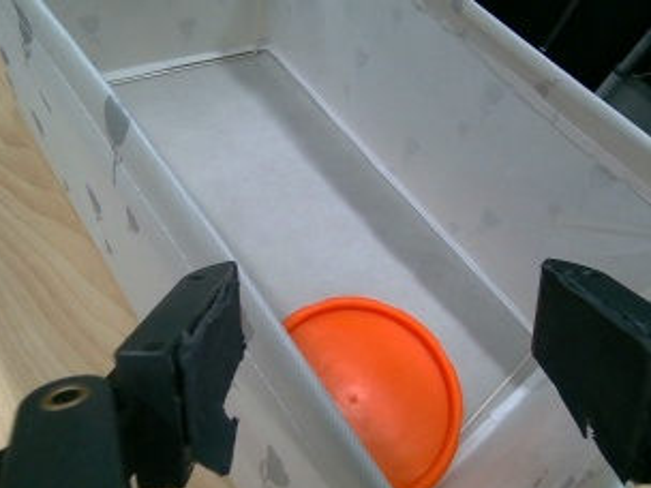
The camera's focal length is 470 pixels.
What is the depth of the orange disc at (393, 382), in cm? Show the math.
Actual span: about 13.9 cm
Edge pixels: (337, 299), (449, 463)
Span in the image = sqrt((449 - 337)^2 + (463 - 299)^2) = 199 px
Distance from the camera = focal length * actual span / span in the image = 470 * 13.9 / 199 = 32.8 cm
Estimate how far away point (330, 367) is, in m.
0.336
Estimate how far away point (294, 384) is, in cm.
14.4
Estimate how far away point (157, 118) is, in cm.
43.9
